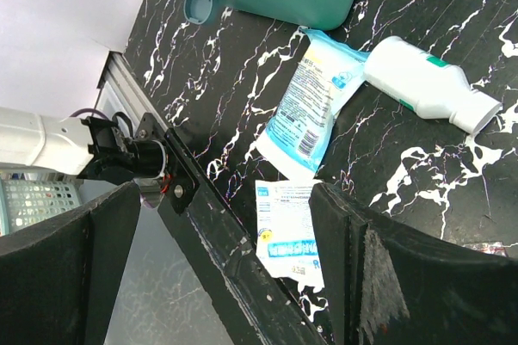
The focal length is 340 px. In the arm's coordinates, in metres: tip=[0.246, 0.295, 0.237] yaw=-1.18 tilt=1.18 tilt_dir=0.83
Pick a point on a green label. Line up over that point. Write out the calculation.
Green label: at (434, 60)
Where the gripper would land: (404, 188)
Error right in the picture ≈ 0.042 m
Error up in the picture ≈ 0.097 m
Picture right, in the arm's axes = (cos(yaw), sin(yaw)) = (cos(-1.18), sin(-1.18)) = (0.381, -0.925)
Picture up, in the arm's axes = (-sin(yaw), cos(yaw)) = (0.925, 0.381)
Move = error right * picture right + error up * picture up = 0.042 * (0.381, -0.925) + 0.097 * (0.925, 0.381) = (0.106, -0.002) m
Target = tip + move = (0.246, 0.295) + (0.106, -0.002) = (0.352, 0.293) m
Length of the move = sqrt(0.106^2 + (-0.002)^2) = 0.106 m
Lined up before moving (within 0.02 m)? 0.106 >= 0.02, so no
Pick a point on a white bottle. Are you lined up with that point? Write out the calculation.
White bottle: at (433, 87)
Where the gripper would land: (404, 188)
Error right in the picture ≈ 0.041 m
Error up in the picture ≈ 0.075 m
Picture right, in the arm's axes = (cos(yaw), sin(yaw)) = (cos(-1.18), sin(-1.18)) = (0.381, -0.925)
Picture up, in the arm's axes = (-sin(yaw), cos(yaw)) = (0.925, 0.381)
Move = error right * picture right + error up * picture up = 0.041 * (0.381, -0.925) + 0.075 * (0.925, 0.381) = (0.085, -0.009) m
Target = tip + move = (0.246, 0.295) + (0.085, -0.009) = (0.331, 0.286) m
Length of the move = sqrt(0.085^2 + (-0.009)^2) = 0.085 m
Lined up (within 0.02 m)? 0.085 >= 0.02, so no
